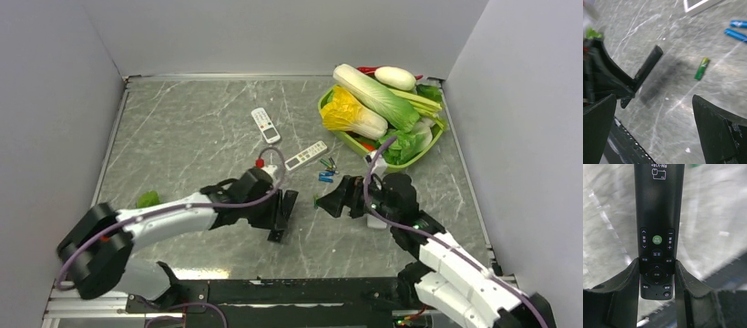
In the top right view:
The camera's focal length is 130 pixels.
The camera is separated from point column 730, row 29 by 226 mm.
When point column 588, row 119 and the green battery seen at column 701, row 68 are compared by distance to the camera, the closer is point column 588, row 119.
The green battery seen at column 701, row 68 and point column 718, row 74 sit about 32 mm from each other.
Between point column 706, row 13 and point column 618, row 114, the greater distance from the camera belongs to point column 618, row 114.
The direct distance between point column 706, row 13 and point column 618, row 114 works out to 337 mm.
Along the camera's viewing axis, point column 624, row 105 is 297 mm out.
